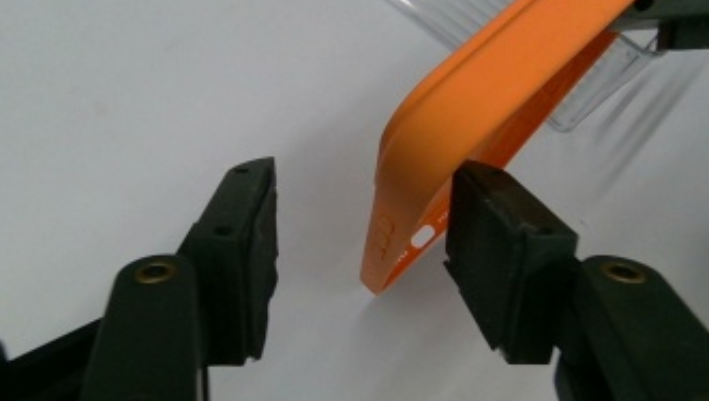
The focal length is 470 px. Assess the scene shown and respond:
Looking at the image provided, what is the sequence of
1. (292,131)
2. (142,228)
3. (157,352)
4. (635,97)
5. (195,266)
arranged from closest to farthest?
(157,352)
(195,266)
(142,228)
(292,131)
(635,97)

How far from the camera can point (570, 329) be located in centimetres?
7.7

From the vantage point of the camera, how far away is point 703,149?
0.955 feet

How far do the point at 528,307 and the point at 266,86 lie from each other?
0.737 feet

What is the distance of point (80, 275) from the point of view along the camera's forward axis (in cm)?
22.0

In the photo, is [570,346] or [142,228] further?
[142,228]

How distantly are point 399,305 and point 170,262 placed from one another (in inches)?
6.83

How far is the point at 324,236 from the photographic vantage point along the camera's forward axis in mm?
243

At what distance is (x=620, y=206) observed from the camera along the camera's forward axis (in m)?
0.270

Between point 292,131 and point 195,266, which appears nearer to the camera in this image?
point 195,266

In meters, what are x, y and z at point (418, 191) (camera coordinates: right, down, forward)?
(0.012, -0.002, 0.086)

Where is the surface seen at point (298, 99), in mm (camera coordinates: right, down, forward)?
(-33, -59, 270)

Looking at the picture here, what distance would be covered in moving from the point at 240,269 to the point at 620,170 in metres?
0.268

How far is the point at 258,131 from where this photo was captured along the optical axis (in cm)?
26.0

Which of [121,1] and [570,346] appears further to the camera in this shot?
[121,1]

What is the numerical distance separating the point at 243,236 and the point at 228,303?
0.040 ft

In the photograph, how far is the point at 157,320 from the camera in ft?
0.205

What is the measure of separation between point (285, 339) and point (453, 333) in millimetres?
82

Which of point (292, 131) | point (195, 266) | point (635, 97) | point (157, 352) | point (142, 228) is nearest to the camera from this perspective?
point (157, 352)

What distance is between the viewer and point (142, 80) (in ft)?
0.862

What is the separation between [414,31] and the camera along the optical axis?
0.299 m

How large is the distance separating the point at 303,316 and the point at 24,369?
16.9cm

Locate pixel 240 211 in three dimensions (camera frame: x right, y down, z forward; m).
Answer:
(-0.021, 0.002, 0.084)
